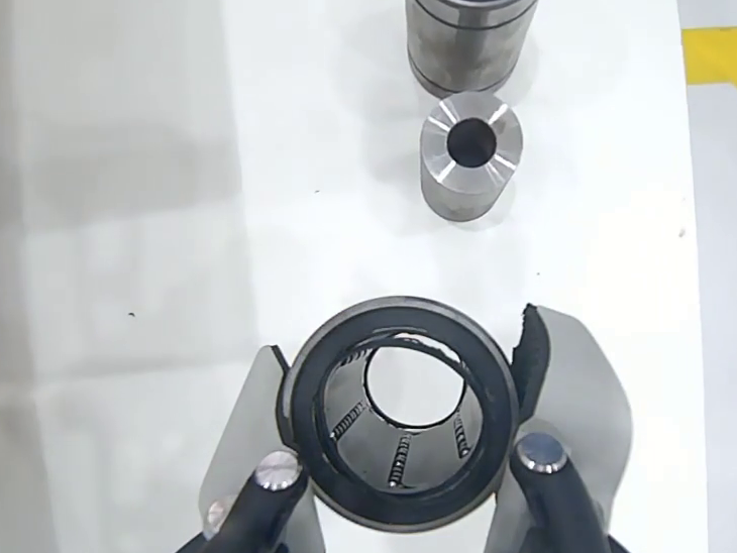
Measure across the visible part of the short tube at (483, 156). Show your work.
True span ≈ 3.6 cm
Opposite edges: (420, 156), (520, 156)
Span in pixels = 520 − 420 = 100 px
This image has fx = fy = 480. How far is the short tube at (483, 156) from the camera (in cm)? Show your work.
Distance = focal length × true span / span in pixels = 480 × 3.6 / 100 = 17.3 cm
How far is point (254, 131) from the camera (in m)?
0.226
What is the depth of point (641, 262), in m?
0.221
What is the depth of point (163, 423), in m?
0.235
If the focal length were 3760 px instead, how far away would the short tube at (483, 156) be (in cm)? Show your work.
Distance = focal length × true span / span in pixels = 3760 × 3.6 / 100 = 135.4 cm
